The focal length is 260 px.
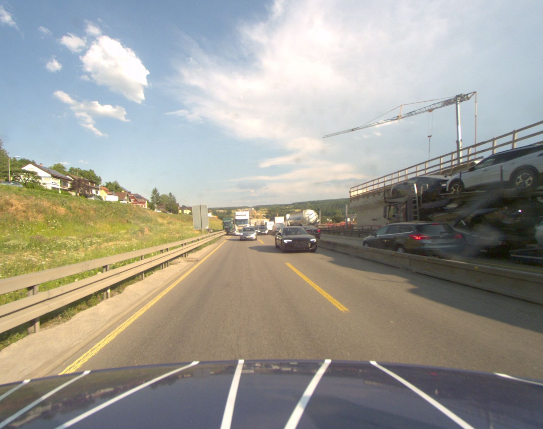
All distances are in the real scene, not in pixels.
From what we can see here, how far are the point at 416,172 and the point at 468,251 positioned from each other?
59.8 ft

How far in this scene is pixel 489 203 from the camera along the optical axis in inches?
400

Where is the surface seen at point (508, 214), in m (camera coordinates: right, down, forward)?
(8.04, 0.06, 9.93)

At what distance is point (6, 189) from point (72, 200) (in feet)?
36.9

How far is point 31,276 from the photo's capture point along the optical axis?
715cm

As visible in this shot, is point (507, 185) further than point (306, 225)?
No

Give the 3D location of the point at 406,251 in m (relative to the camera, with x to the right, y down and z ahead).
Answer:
(4.72, 1.35, 9.71)

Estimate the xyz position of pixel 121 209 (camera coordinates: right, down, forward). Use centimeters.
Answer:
(-2980, -101, 4740)

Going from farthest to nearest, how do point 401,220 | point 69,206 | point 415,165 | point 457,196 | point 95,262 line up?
point 69,206
point 415,165
point 401,220
point 457,196
point 95,262

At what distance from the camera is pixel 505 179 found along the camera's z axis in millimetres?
10001

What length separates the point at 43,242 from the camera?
1465 centimetres

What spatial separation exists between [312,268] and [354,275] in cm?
178

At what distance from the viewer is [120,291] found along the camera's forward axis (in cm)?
603

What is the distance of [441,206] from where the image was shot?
12.2 metres

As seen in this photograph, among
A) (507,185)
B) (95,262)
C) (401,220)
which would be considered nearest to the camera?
(95,262)

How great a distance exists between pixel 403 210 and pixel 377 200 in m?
17.4

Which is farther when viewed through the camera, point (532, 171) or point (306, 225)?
point (306, 225)

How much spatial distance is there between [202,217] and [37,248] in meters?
11.1

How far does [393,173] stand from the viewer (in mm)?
28282

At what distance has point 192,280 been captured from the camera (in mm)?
7761

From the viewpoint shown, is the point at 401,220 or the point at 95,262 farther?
the point at 401,220

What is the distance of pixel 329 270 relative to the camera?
924 cm

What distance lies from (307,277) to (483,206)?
706 cm
